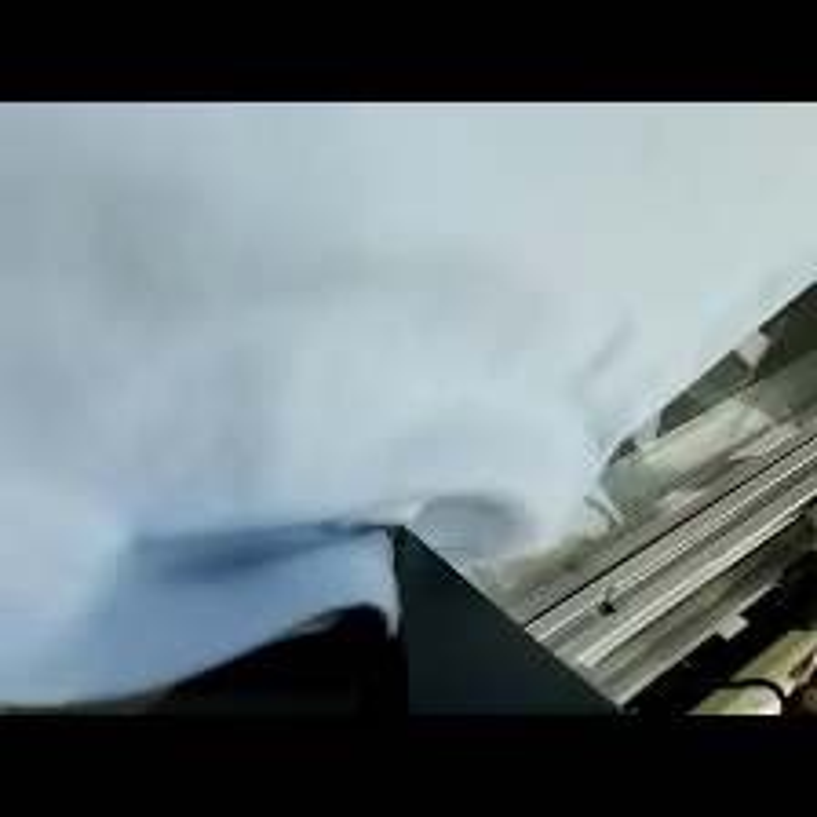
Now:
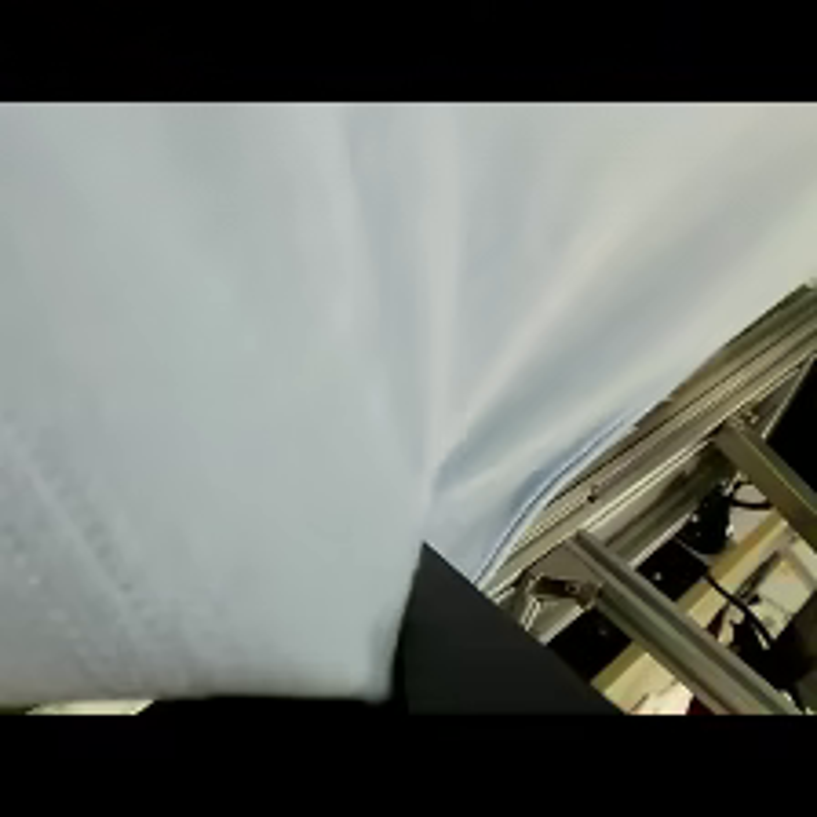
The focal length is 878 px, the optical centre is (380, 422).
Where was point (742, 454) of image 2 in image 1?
out of view
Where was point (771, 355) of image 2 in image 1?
out of view
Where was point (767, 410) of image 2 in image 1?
out of view
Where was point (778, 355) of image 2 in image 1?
out of view
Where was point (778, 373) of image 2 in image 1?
out of view
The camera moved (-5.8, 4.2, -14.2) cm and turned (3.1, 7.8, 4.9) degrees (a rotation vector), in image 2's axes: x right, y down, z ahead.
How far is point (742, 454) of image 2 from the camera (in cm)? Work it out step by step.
Match in image 1: out of view, so can't triangulate
Estimated depth ≈ 54.0 cm
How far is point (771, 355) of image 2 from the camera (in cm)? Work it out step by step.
Match in image 1: out of view, so can't triangulate
Estimated depth ≈ 58.3 cm
